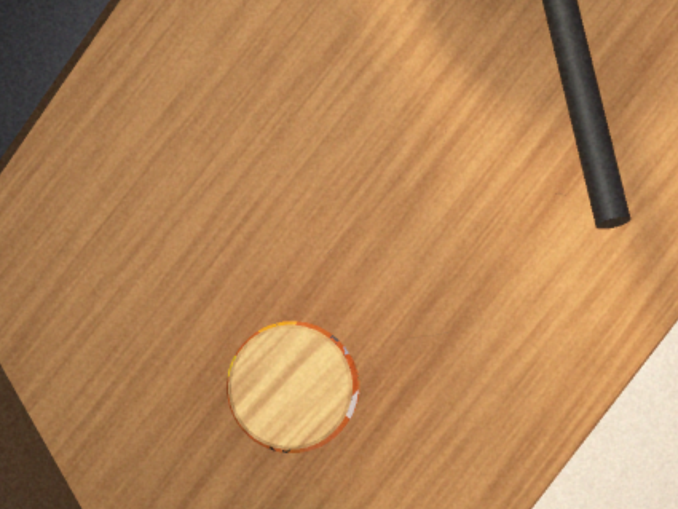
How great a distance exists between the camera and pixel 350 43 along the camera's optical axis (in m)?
0.845

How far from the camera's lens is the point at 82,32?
833mm

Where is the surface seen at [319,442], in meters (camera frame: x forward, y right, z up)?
(0.703, -0.011, -0.107)

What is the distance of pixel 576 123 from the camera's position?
30.53 inches

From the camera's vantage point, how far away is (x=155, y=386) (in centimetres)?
82.4

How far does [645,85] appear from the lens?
0.836m

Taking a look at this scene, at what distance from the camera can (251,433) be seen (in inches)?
27.10

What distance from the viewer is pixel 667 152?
2.728ft

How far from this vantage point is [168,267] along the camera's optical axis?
2.730 feet

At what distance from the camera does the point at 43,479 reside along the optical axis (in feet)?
2.526
